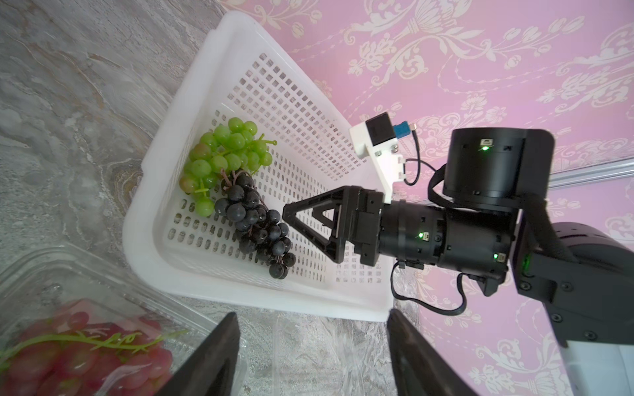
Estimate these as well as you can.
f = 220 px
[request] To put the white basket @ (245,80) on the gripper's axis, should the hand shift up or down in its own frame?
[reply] Up
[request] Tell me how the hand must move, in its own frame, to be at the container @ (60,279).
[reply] Left 19.4 centimetres / down 4.3 centimetres / forward 6.1 centimetres
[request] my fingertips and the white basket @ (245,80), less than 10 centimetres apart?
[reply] No
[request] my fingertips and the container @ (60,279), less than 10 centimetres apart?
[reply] No
